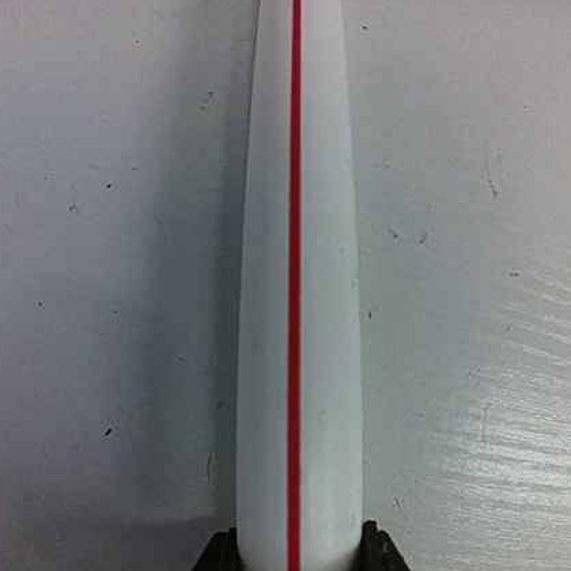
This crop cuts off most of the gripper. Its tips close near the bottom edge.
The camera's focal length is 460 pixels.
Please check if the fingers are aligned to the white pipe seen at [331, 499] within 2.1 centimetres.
Yep.
